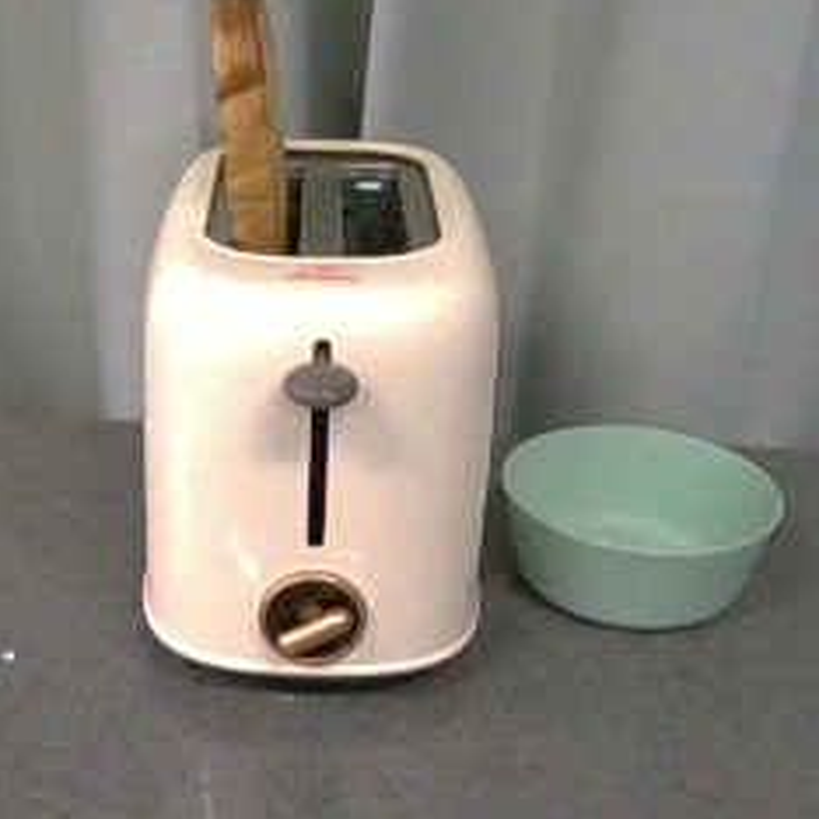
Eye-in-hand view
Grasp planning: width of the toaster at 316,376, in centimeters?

roughly 12.4cm

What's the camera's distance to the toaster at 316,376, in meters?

roughly 0.456m

